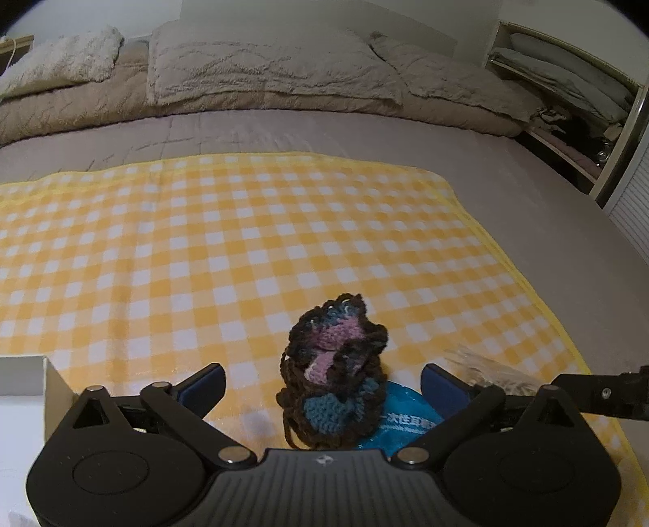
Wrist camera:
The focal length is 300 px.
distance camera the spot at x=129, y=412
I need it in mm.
approximately 78 mm
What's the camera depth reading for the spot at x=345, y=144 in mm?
approximately 540 mm
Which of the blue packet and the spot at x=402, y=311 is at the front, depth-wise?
the blue packet
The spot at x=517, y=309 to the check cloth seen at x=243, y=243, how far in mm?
approximately 333 mm
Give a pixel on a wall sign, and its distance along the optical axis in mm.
This photo doesn't show any wall sign.
